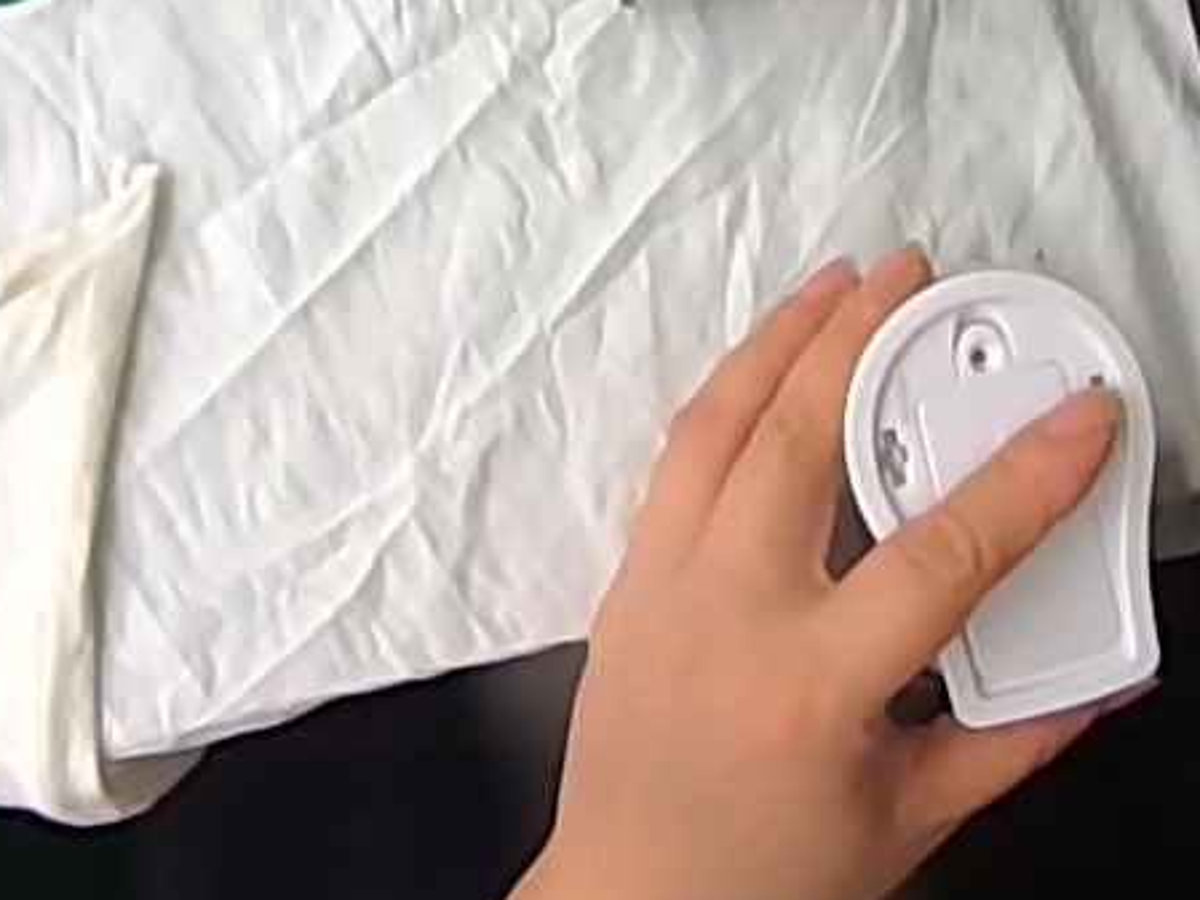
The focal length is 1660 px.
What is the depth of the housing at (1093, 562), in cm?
33.5
